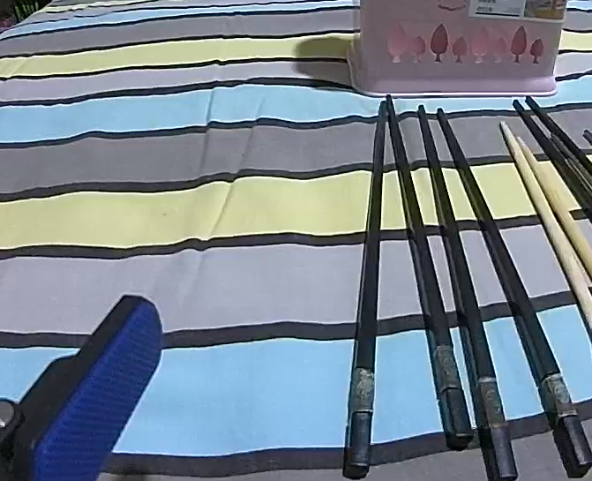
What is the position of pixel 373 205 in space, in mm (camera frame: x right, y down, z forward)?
(36, -16, 252)

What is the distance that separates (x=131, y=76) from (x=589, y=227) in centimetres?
32.2

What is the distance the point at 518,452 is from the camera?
0.153m

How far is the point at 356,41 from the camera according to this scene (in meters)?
0.346

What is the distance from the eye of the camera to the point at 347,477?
0.502 feet

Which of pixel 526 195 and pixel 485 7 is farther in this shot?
pixel 485 7

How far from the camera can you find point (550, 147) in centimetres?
28.0

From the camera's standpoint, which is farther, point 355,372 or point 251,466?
point 355,372

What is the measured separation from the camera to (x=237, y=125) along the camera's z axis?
31.1cm

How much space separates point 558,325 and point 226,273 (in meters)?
0.133

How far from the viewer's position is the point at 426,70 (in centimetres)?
33.0

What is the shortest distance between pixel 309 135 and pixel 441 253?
0.377 feet

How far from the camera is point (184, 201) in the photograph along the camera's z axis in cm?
26.1

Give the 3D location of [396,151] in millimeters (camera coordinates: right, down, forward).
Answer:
(54, -47, 284)

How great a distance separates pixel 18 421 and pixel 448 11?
0.317 meters

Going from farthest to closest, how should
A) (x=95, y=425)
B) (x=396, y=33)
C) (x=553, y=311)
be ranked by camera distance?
(x=396, y=33) → (x=553, y=311) → (x=95, y=425)

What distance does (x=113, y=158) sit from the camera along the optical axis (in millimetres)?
291

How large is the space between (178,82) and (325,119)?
0.399 ft

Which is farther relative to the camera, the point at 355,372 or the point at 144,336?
the point at 355,372

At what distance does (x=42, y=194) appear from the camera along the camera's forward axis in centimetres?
26.9

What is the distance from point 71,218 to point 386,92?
210 mm

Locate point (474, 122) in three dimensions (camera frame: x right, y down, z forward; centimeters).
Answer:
(10.7, -7.0, 30.8)

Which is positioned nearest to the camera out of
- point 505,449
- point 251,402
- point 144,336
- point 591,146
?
point 144,336
